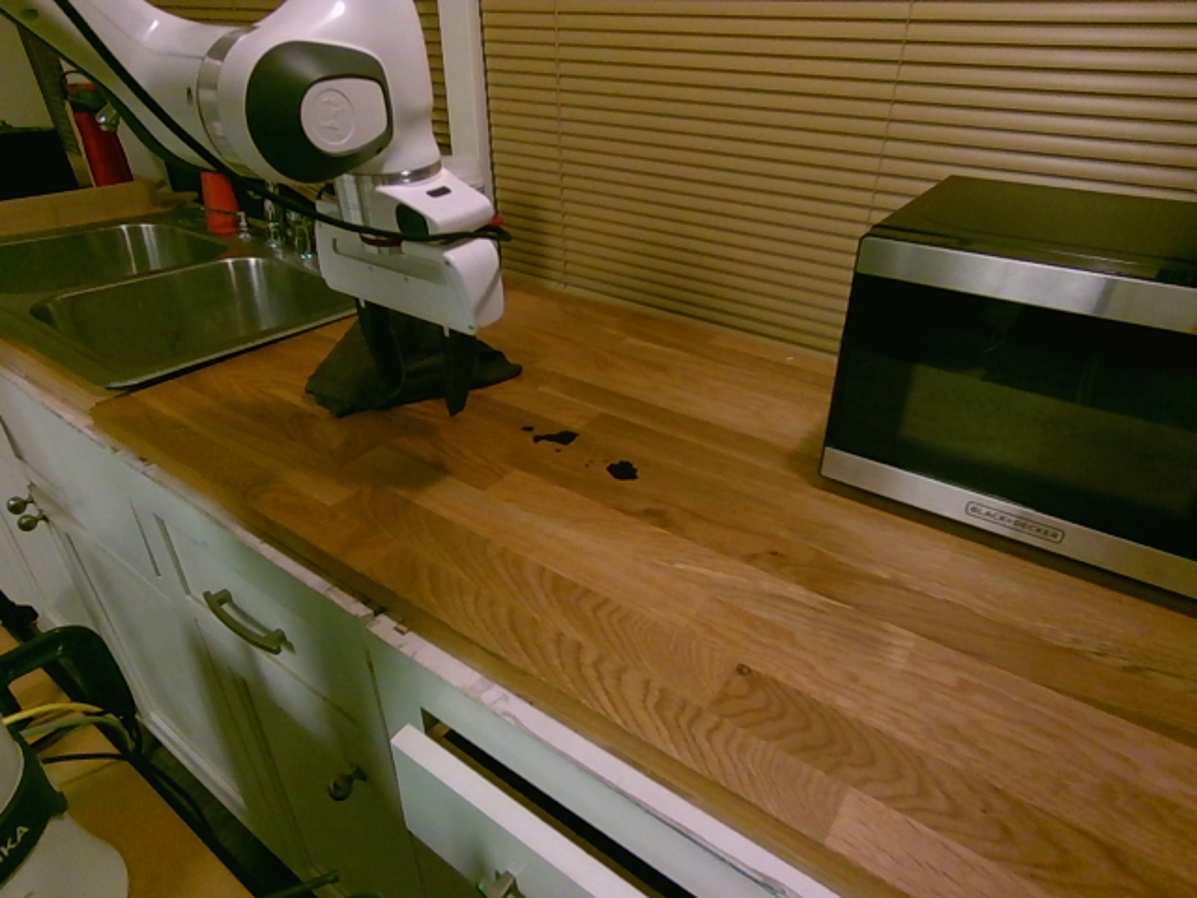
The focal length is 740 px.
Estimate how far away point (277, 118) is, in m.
0.461
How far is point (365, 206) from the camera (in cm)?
57.7
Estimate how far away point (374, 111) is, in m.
0.507
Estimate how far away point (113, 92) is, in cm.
49.8
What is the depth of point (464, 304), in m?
0.593
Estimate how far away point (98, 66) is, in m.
0.476
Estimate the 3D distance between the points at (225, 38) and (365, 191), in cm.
13.1
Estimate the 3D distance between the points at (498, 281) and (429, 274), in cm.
5.7
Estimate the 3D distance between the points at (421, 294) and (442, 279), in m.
0.033
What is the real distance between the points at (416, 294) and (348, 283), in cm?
9.0
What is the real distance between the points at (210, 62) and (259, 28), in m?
0.037
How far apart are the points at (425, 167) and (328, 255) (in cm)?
15.2
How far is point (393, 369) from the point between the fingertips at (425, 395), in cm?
4.4
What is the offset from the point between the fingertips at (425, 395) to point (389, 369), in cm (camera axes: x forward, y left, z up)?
0.6, 3.6, 2.6
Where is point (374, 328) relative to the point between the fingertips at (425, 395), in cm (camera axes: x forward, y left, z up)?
-2.3, 4.2, 6.2
